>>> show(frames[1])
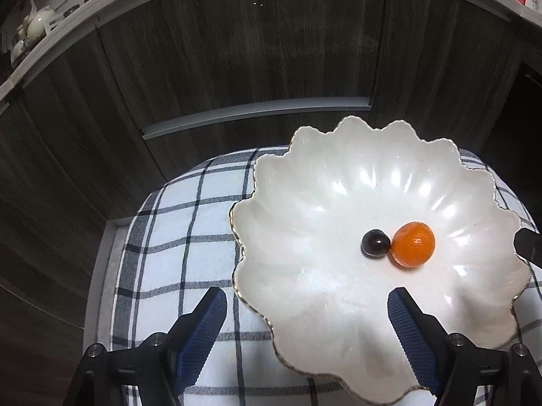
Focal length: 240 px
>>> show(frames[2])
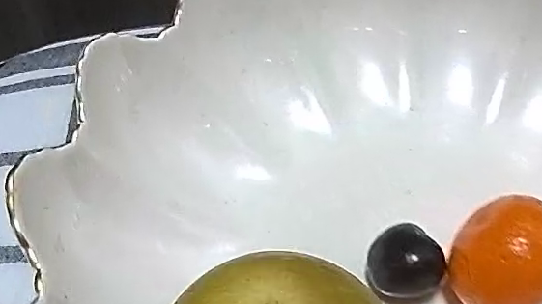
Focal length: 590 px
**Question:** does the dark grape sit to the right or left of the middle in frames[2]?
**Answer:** Right

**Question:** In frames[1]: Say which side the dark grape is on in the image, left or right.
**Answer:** Right

